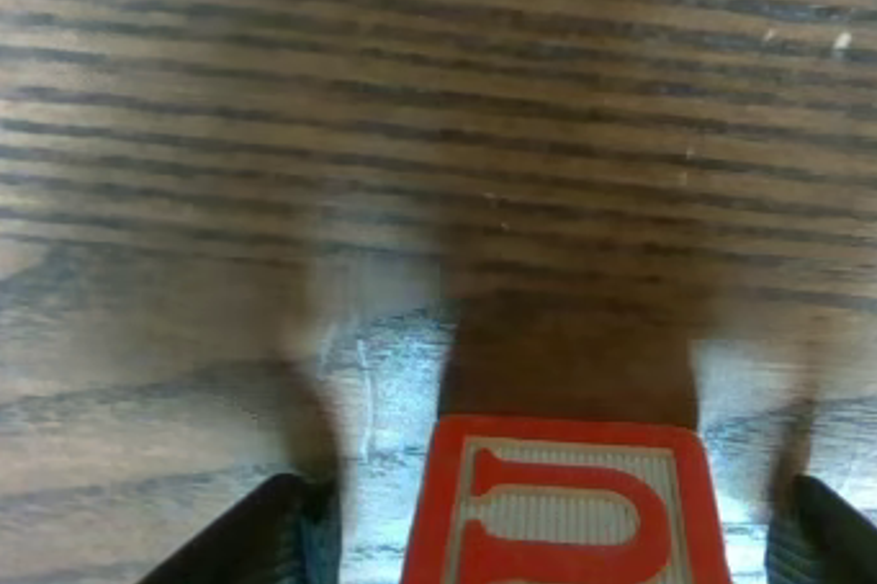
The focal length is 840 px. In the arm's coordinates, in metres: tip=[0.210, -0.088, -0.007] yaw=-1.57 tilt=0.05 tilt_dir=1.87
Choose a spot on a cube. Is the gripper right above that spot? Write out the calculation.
Cube: pixel (564, 569)
Going straight down, the gripper lands at: (519, 493)
Error right in the picture ≈ 0.006 m
Error up in the picture ≈ 0.010 m, after correcting for the viewing angle (in raw pixels, the point is below the landing spot)
Picture right, in the arm's axes = (cos(yaw), sin(yaw)) = (cos(-1.57), sin(-1.57)) = (0.001, -1.000)
Picture up, in the arm's axes = (-sin(yaw), cos(yaw)) = (1.000, 0.001)
Move = error right × picture right + error up × picture up = 0.006 × (0.001, -1.000) + 0.010 × (1.000, 0.001) = (0.010, -0.006) m
Goal = tip + move = (0.210, -0.088) + (0.010, -0.006) = (0.220, -0.094) m
Distance to move = √(0.010² + (-0.006)²) = 0.012 m
Lined up (within 0.02 m)? 0.012 < 0.02, so yes
